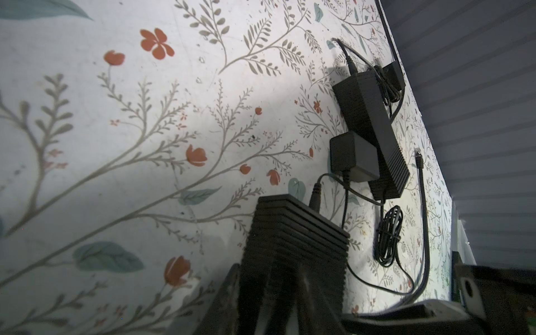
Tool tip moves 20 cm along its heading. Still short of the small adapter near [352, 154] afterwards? No
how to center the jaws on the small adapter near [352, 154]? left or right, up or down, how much Right 7.9 cm and up 2.1 cm
